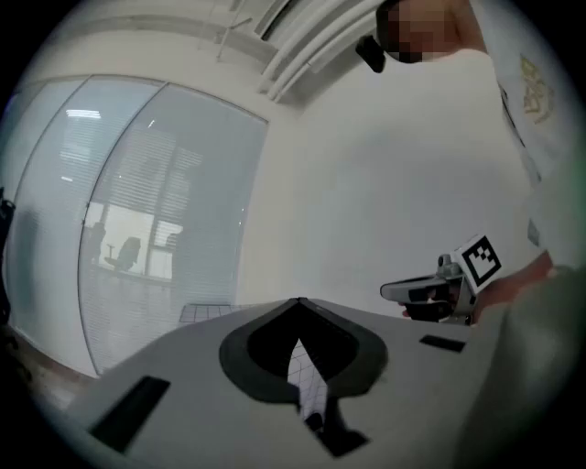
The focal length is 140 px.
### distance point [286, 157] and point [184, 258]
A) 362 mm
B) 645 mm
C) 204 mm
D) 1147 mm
D)

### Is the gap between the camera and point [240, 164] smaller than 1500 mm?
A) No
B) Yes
B)

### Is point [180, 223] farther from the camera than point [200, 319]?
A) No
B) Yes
B)

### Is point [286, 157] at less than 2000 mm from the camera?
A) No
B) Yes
B)

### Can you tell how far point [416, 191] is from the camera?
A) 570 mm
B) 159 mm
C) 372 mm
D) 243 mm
C)

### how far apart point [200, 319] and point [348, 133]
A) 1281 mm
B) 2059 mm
A)

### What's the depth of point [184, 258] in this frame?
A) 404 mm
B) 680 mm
B)

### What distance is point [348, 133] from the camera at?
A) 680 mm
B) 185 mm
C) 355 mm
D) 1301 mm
A)

